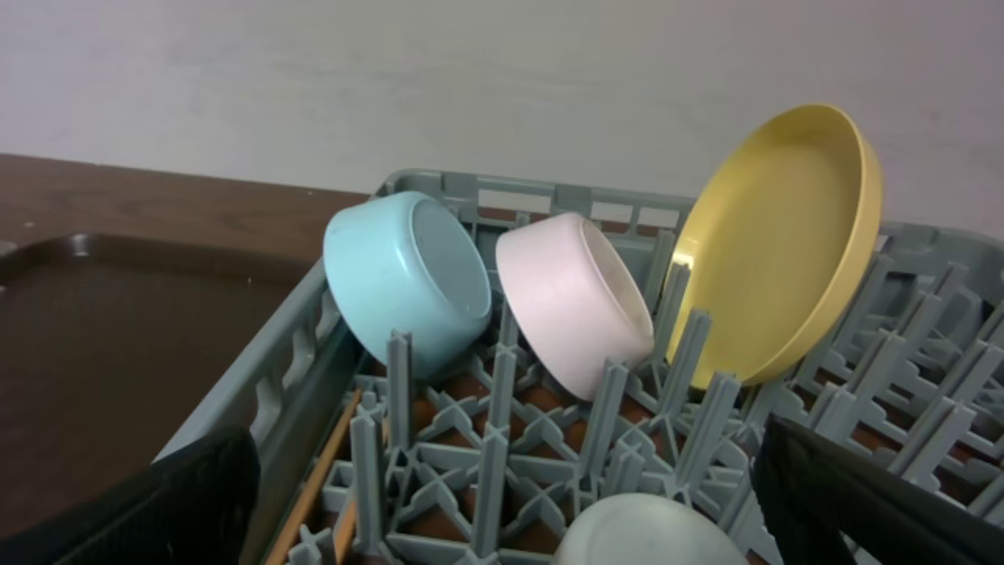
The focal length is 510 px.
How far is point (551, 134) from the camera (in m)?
0.563
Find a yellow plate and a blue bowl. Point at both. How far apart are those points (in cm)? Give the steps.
Yellow plate: at (775, 245), depth ≈ 33.6 cm
Blue bowl: at (402, 259), depth ≈ 27.2 cm
Offset across the image ≈ 23.6 cm
Depth offset = 33.6 - 27.2 = 6.4 cm
Total distance = √(offset across the image² + depth offset²) = √(23.6² + 6.4²) = 24.5 cm
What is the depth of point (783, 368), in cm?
25.7
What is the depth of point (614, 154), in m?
0.570
